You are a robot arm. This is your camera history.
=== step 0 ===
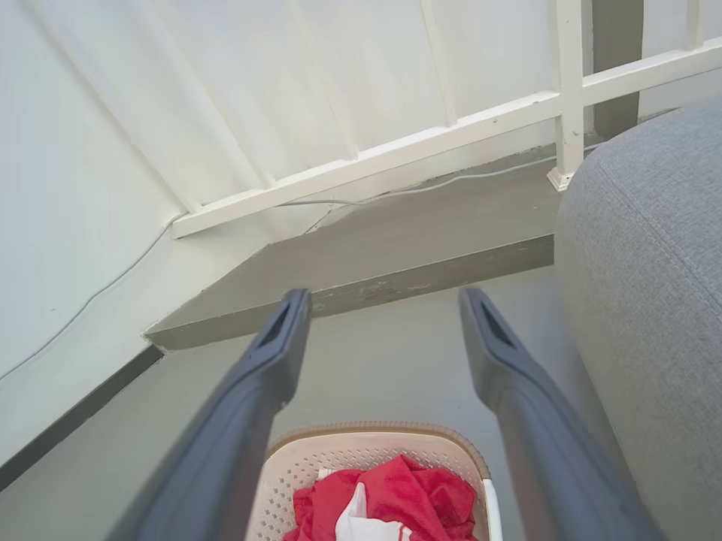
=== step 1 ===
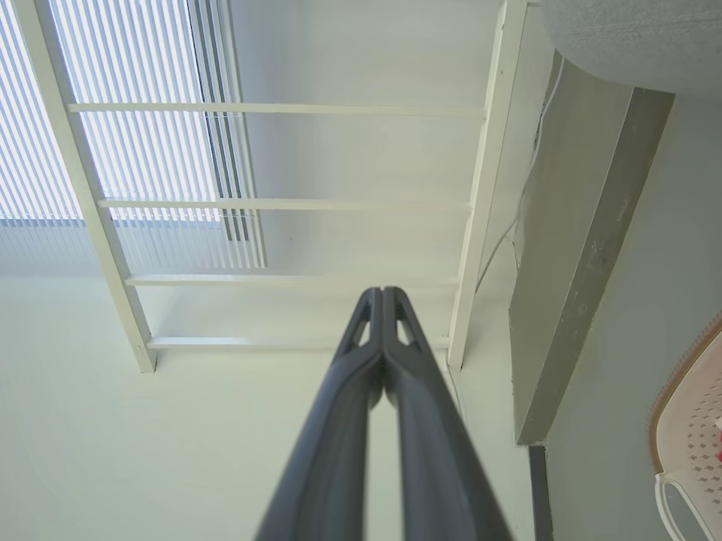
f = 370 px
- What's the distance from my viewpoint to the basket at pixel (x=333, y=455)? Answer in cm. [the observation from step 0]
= 45.7
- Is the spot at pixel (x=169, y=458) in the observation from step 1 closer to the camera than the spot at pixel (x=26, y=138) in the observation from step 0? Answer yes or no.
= no
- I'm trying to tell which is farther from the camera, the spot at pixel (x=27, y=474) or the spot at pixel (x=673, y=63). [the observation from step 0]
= spot at pixel (x=27, y=474)
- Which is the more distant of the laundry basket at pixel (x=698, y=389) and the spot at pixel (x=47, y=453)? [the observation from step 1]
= spot at pixel (x=47, y=453)
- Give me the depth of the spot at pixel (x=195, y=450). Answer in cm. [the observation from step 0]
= 6.1
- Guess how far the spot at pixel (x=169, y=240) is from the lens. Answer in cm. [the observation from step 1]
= 95.3
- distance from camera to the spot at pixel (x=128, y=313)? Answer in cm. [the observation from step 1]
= 89.3
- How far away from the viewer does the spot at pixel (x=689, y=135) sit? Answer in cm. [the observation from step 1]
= 51.1
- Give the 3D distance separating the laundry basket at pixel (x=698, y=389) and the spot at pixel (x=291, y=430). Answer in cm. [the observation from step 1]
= 82.8
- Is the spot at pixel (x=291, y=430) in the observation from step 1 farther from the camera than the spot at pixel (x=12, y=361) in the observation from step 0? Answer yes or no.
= yes
